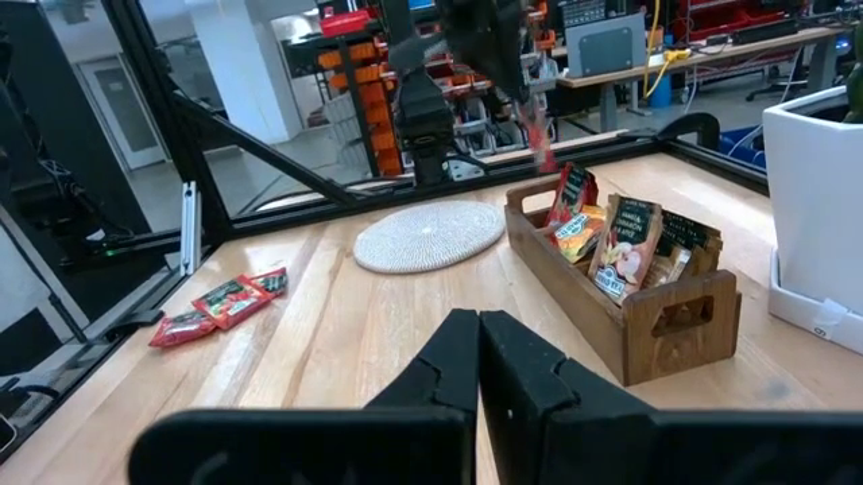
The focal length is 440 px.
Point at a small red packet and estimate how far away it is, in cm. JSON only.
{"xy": [235, 301], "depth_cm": 48.6}
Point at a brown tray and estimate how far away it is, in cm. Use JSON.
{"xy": [666, 334], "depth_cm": 27.8}
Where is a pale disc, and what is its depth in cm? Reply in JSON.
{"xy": [433, 235], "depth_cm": 56.0}
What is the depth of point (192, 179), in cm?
64.8
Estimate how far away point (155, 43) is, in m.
0.582
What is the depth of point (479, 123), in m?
2.168
